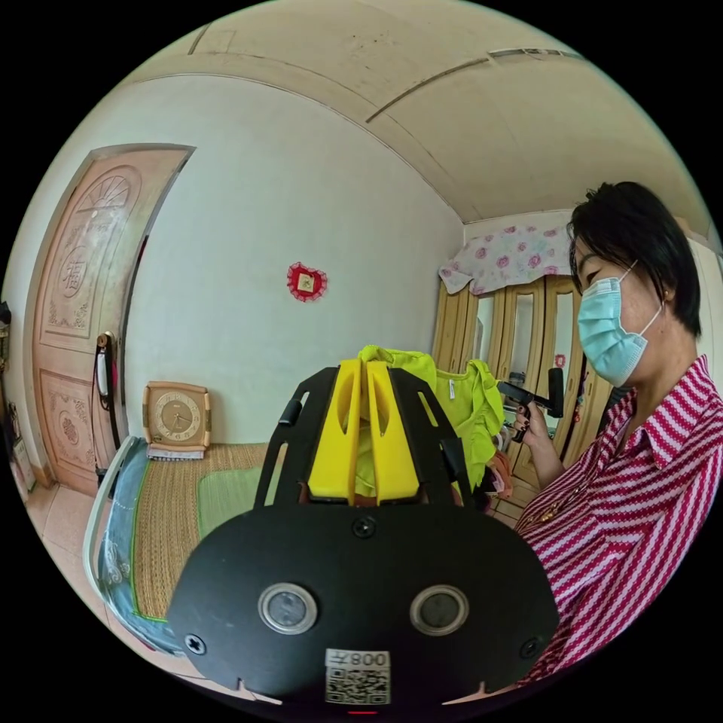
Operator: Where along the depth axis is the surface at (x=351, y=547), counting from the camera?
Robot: 0.042m from the camera.
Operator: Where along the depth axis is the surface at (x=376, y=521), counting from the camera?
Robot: 0.048m from the camera.
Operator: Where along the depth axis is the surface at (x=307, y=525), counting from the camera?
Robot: 0.047m from the camera.
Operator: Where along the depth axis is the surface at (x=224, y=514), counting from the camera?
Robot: 0.593m from the camera.
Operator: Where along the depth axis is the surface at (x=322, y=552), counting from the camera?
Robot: 0.041m from the camera.
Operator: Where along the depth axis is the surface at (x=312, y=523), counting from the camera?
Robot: 0.047m from the camera.
